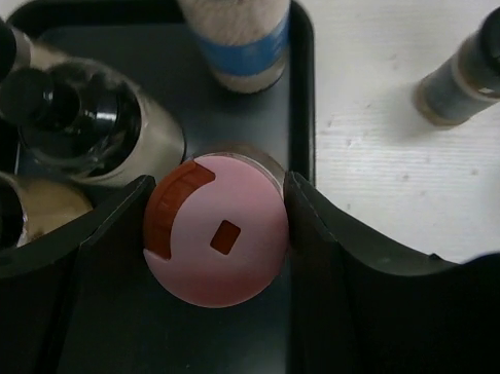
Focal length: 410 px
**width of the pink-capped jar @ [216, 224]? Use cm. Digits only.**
4.5

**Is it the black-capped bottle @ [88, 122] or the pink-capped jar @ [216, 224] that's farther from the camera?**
black-capped bottle

